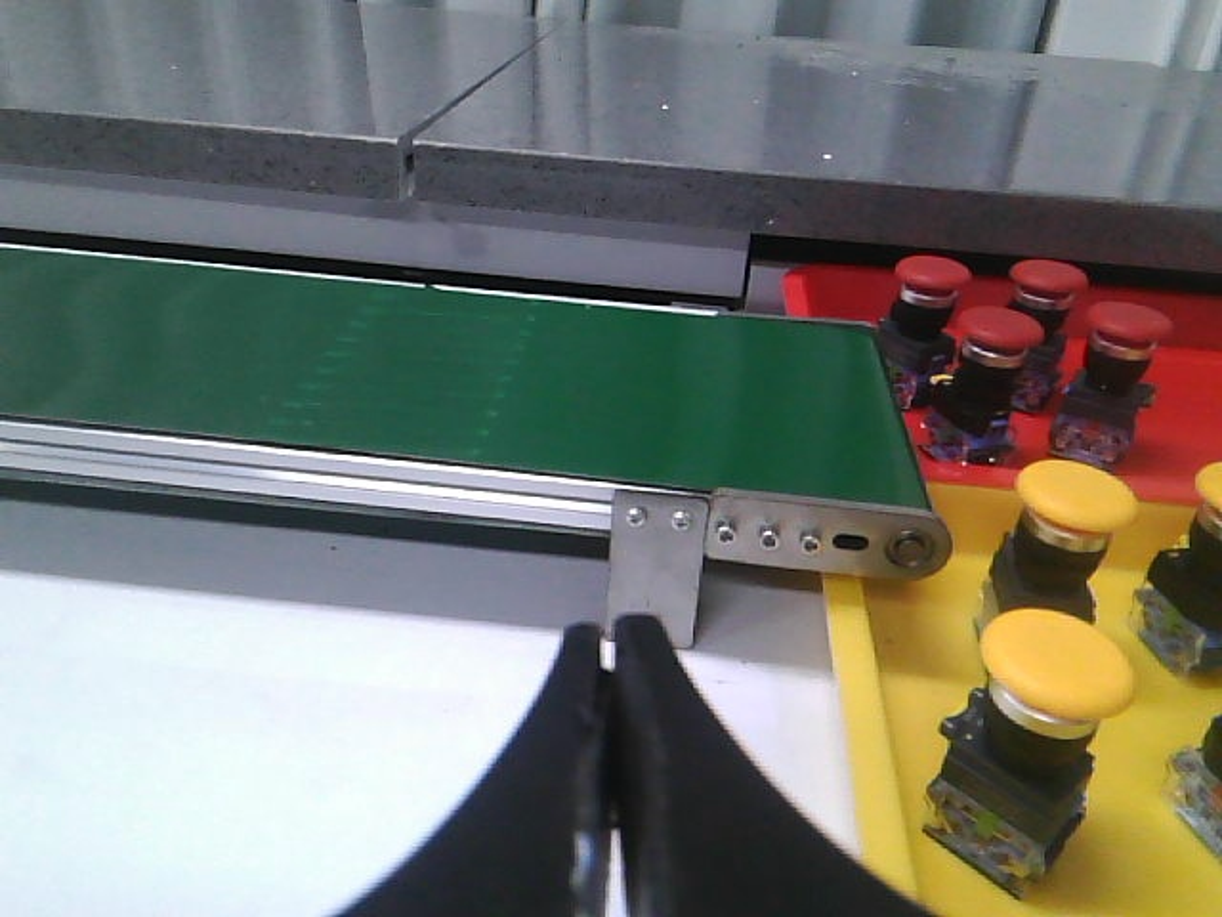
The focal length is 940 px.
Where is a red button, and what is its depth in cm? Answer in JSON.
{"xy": [936, 276], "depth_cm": 48.4}
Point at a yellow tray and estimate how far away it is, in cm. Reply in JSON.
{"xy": [909, 669], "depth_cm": 34.7}
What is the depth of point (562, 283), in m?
0.65
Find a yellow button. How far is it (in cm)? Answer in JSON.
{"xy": [1045, 654], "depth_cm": 25.1}
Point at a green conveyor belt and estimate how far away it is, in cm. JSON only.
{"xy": [575, 390], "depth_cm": 37.8}
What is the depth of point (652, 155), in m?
0.60
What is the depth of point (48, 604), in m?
0.36
